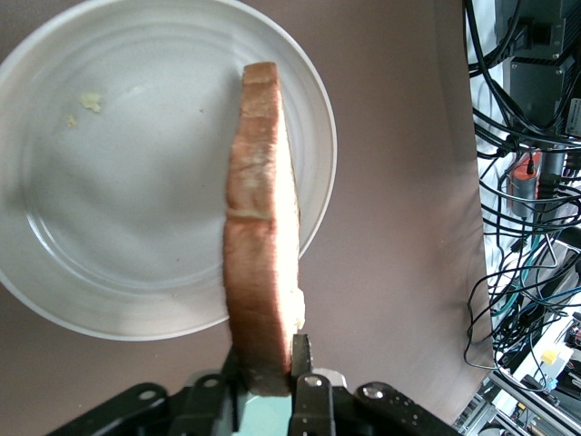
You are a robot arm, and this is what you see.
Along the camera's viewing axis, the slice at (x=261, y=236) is 4 inches out.
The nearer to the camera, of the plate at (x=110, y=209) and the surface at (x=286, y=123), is the plate at (x=110, y=209).
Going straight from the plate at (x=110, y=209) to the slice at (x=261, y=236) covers 5 inches.
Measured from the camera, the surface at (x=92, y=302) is 8 inches away.
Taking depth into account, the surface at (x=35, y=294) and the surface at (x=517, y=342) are 42 inches apart.
